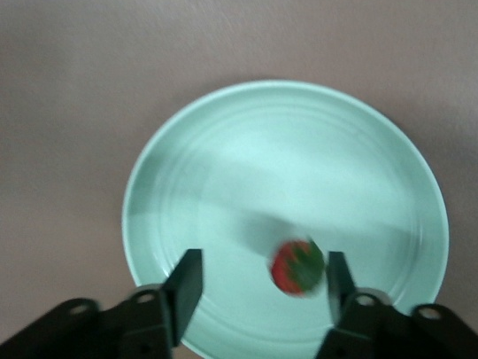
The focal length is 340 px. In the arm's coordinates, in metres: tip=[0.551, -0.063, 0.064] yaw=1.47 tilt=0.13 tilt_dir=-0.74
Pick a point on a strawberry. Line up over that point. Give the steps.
Strawberry: at (296, 267)
Spot straight below the gripper: (277, 225)
Offset right in the picture ≈ 0.013 m
Offset up in the picture ≈ -0.015 m
Picture right, in the arm's axes = (cos(yaw), sin(yaw)) = (cos(1.47), sin(1.47)) = (0.101, 0.995)
Picture up, in the arm's axes = (-sin(yaw), cos(yaw)) = (-0.995, 0.101)
Move = offset right × picture right + offset up × picture up = 0.013 × (0.101, 0.995) + (-0.015) × (-0.995, 0.101) = (0.016, 0.011) m
New position = tip + move = (0.551, -0.063) + (0.016, 0.011) = (0.567, -0.052) m
Length of the move = √(0.016² + 0.011²) = 0.019 m
Lined up to begin with (within 0.02 m)? 0.019 < 0.02, so yes
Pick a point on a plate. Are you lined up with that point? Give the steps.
Plate: at (178, 164)
Spot straight below the gripper: (277, 225)
Offset right in the picture ≈ -0.063 m
Offset up in the picture ≈ 0.043 m
Picture right, in the arm's axes = (cos(yaw), sin(yaw)) = (cos(1.47), sin(1.47)) = (0.101, 0.995)
Picture up, in the arm's axes = (-sin(yaw), cos(yaw)) = (-0.995, 0.101)
Move = offset right × picture right + offset up × picture up = -0.063 × (0.101, 0.995) + 0.043 × (-0.995, 0.101) = (-0.049, -0.058) m
New position = tip + move = (0.551, -0.063) + (-0.049, -0.058) = (0.502, -0.121) m
Length of the move = √((-0.049)² + (-0.058)²) = 0.076 m
Lined up (within 0.02 m)? 0.076 ≥ 0.02, so no
